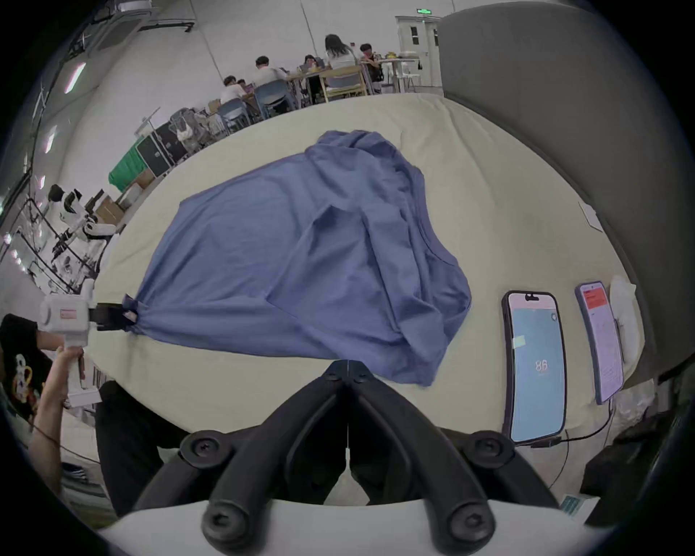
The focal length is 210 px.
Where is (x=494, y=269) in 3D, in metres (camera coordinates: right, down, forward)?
(0.181, -0.011, 0.213)

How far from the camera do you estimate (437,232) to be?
0.26 m

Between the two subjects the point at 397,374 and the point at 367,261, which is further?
the point at 367,261

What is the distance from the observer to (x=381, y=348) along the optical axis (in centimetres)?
19.5

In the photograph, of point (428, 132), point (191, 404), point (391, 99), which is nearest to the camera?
point (191, 404)

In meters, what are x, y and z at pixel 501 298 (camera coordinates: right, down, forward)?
(0.176, 0.023, 0.194)

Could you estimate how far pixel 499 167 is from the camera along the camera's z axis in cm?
32.1

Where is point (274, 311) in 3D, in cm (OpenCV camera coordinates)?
(-8.6, 3.8, 23.1)

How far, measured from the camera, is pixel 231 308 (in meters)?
0.24

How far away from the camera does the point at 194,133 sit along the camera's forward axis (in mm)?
2242

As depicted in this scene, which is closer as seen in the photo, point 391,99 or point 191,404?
point 191,404

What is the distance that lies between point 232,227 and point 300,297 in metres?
0.24

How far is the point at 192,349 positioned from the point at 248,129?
1.35m

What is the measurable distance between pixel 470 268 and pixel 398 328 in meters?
0.12

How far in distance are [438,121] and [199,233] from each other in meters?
0.75

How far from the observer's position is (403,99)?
2.380 feet

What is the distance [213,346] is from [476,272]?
34.5 centimetres

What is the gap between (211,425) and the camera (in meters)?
0.17

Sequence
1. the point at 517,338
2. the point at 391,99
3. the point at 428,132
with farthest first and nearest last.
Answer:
the point at 391,99
the point at 428,132
the point at 517,338

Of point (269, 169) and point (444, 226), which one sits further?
point (269, 169)

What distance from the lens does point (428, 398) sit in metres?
0.16

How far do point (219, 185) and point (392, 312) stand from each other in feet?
2.01

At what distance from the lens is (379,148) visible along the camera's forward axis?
1.224 ft
